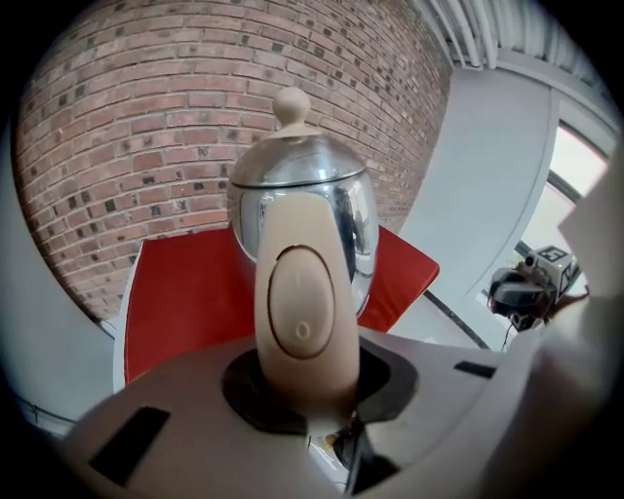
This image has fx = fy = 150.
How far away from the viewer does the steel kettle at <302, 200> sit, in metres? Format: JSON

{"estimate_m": 0.084}

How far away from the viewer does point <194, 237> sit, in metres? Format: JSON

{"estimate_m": 0.462}

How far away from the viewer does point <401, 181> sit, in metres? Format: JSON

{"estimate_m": 1.072}

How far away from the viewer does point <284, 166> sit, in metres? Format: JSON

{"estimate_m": 0.090}

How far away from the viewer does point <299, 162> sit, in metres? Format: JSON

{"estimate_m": 0.090}

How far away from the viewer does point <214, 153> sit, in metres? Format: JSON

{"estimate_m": 0.385}

